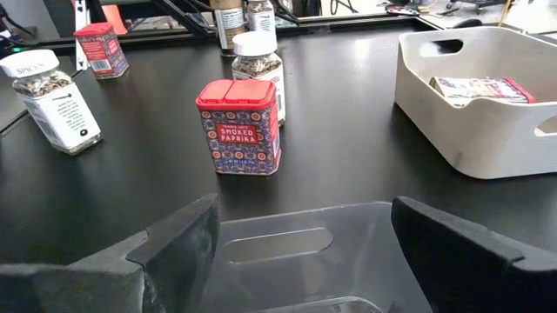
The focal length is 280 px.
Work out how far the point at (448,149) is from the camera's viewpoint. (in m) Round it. 0.28 m
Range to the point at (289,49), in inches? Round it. 24 in
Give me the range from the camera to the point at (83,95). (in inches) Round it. 19 in
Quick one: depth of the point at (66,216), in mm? 268 mm
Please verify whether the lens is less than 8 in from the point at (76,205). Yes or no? No
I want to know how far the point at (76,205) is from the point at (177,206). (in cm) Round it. 11 cm
